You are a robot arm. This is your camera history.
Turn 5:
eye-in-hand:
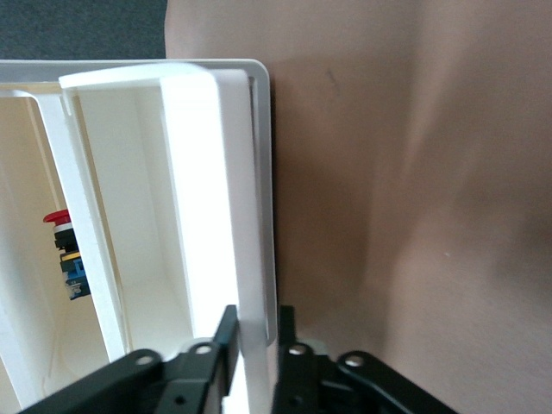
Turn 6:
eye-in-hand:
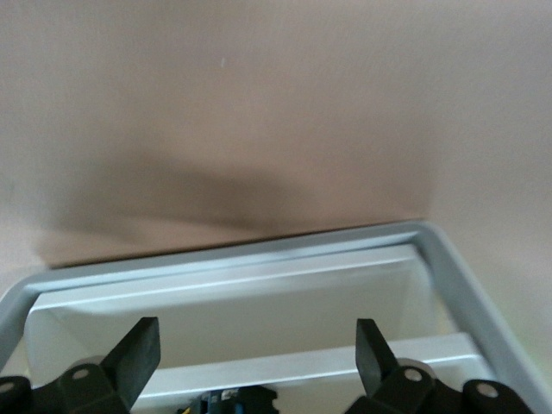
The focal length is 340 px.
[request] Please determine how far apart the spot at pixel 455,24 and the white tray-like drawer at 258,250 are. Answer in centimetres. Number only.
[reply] 15.9
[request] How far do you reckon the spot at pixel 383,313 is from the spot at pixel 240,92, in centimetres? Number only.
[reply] 18.2
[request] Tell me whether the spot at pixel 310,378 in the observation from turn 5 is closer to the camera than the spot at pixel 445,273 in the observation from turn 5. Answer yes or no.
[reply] yes
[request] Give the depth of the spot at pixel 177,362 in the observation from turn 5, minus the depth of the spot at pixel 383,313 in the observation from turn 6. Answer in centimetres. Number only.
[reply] -12.6
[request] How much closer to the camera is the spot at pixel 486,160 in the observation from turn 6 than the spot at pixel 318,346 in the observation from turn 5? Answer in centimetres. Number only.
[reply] 8.6
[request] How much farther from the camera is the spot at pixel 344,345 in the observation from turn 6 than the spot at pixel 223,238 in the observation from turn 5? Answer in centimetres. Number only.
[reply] 10.6
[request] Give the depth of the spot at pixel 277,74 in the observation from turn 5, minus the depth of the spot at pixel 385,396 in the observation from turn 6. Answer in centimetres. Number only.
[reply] 17.5
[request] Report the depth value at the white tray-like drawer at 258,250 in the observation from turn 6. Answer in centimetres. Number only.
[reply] 21.9
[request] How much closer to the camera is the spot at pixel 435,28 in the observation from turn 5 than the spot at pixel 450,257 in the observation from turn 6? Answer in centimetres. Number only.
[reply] 5.5
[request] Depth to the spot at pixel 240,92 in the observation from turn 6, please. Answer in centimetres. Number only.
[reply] 16.2
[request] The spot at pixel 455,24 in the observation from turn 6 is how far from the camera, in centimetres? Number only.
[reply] 14.7
